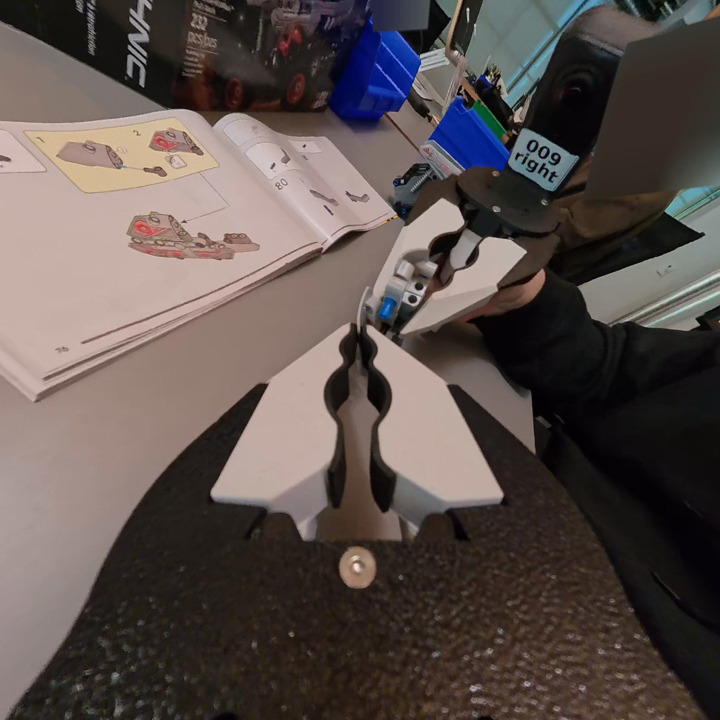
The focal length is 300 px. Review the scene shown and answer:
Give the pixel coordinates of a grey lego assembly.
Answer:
[405, 288]

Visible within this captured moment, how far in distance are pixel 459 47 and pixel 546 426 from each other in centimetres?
122.3

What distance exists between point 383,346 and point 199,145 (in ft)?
0.670

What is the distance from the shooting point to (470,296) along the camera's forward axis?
0.170m

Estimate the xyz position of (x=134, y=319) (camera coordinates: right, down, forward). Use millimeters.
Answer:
(-104, -19, 139)

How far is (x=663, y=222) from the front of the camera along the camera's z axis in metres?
1.040

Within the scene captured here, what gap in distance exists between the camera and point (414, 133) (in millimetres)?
693

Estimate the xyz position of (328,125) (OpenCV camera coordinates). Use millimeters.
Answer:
(-42, -314, 404)

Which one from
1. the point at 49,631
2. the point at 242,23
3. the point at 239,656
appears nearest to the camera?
the point at 239,656

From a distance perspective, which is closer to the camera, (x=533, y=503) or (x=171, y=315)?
(x=533, y=503)

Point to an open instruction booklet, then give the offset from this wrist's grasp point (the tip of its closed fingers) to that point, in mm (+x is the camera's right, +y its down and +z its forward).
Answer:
(156, 233), offset (-113, -55, 14)

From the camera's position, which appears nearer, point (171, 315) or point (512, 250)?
point (171, 315)

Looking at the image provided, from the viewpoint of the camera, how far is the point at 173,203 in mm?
181

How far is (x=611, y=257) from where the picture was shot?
42.41 inches

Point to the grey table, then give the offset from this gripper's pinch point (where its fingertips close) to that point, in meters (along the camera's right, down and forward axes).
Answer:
(117, 448), offset (-0.093, 0.048, -0.037)

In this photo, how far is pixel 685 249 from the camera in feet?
9.751

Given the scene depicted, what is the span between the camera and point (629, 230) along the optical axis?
0.977 metres

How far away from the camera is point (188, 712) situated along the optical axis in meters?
0.037

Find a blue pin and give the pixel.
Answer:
(386, 309)

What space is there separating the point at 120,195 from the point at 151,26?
0.122 meters

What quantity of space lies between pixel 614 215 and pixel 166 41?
46.90 inches
